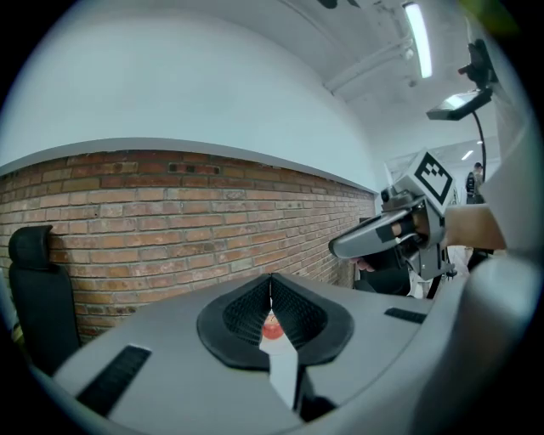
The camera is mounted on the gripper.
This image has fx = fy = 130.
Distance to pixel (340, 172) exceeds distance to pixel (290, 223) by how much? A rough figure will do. ~22 centimeters
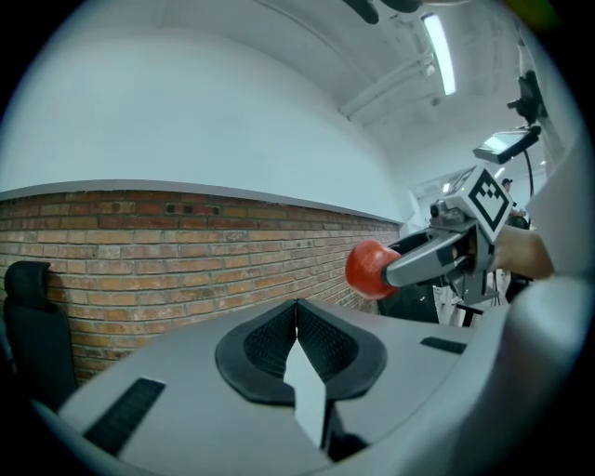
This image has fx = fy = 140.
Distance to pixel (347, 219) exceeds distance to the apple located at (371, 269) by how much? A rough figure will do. ~106 centimeters
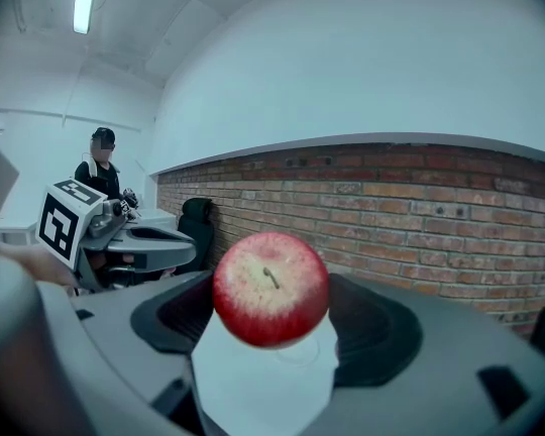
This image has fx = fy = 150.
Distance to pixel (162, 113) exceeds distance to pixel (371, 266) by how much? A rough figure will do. ~99 centimeters
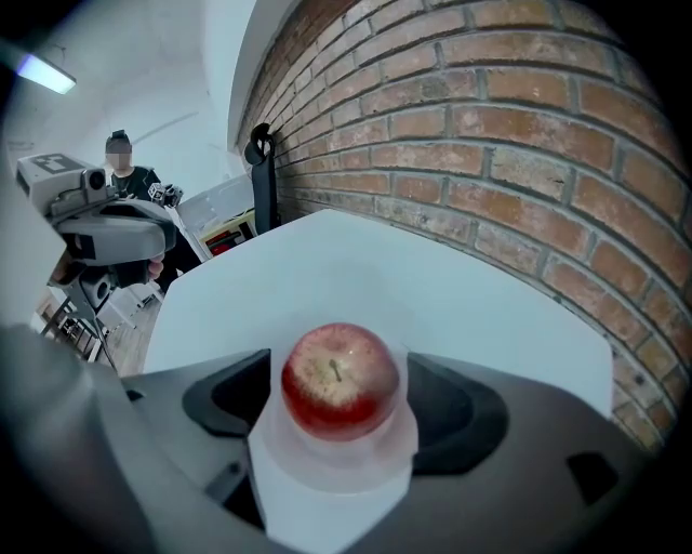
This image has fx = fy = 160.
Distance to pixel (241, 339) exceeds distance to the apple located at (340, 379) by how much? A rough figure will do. ~13 centimeters
